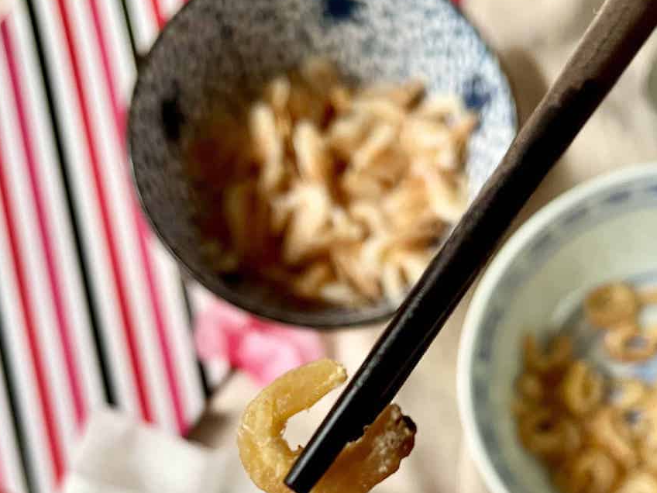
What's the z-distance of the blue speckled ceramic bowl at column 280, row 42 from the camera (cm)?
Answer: 49.0cm
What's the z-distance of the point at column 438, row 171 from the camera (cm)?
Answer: 48.0cm
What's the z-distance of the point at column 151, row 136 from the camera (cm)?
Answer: 46.3cm
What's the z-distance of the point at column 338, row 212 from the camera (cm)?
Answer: 48.2cm
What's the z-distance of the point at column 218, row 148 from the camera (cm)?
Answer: 49.0cm
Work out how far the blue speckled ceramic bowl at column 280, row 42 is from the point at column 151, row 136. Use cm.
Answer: 5.7cm
